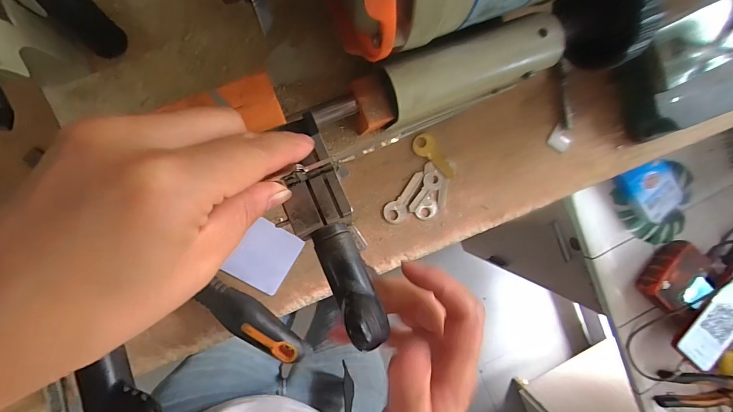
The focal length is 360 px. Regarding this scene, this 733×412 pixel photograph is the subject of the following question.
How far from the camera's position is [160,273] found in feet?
0.37

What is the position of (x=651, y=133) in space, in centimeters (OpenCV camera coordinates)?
(26.1, -6.7, 33.0)

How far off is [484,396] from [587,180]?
1224 millimetres

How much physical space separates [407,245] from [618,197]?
1.257 ft

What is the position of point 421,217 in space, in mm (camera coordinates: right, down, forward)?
(48, 11, 319)

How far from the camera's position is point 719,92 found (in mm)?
319

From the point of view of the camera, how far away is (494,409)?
4.284 feet

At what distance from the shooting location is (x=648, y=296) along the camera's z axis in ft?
1.75

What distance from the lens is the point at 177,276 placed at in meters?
0.12

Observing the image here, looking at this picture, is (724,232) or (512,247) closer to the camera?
(724,232)

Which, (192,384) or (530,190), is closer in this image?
(530,190)

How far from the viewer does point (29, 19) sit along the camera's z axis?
18.3cm

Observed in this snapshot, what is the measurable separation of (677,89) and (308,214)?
34.2 centimetres

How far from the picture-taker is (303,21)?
0.787 ft

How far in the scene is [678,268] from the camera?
50.8 centimetres

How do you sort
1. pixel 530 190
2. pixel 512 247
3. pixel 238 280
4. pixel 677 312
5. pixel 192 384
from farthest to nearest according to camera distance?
pixel 512 247 → pixel 677 312 → pixel 192 384 → pixel 530 190 → pixel 238 280

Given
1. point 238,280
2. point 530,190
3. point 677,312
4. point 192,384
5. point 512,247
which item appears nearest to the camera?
point 238,280

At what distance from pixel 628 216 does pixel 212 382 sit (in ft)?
2.00

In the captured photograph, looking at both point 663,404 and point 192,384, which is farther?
point 663,404

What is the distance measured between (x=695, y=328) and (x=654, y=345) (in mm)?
60

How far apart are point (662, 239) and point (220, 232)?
652mm

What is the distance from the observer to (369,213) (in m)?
0.31

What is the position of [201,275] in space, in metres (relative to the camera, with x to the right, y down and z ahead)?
(-0.059, 0.025, 0.129)
